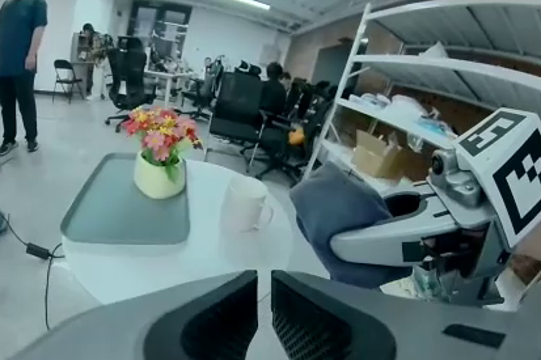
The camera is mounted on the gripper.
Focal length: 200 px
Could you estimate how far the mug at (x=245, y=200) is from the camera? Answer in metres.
0.363 m or so.
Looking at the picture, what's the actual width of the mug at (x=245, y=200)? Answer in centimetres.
About 9.0 cm.
